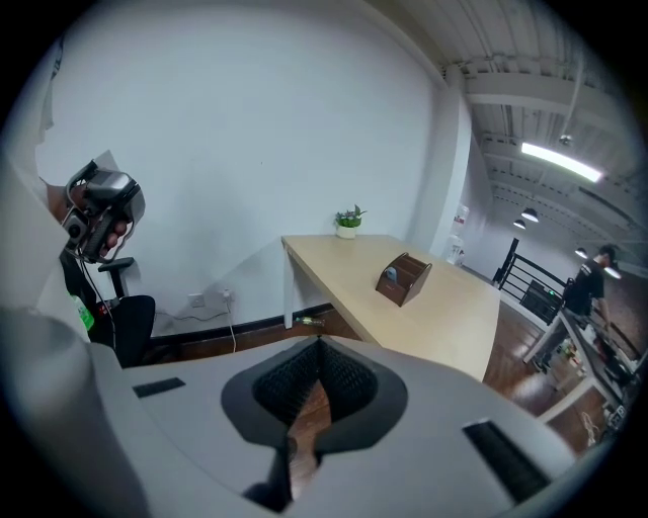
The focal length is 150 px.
Input: Please determine whether the table at 424,304 is closer to the camera than the surface at 430,347. Write 1 for yes and 0 for no.
Output: 0
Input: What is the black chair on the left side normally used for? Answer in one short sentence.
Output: It is normally used for sitting on.
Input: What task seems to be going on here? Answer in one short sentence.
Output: Someone seems to be using hand-held gripper equipment near a table with a brown container on it, though the exact task isn't clear.
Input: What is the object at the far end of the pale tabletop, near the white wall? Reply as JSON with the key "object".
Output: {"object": "potted plant"}
Input: Which is at a greater distance from the camera, the surface at 289,166 or the surface at 392,190?
Output: the surface at 392,190
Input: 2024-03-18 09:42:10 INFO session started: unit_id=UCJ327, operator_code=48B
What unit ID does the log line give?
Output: The unit ID is UCJ327.
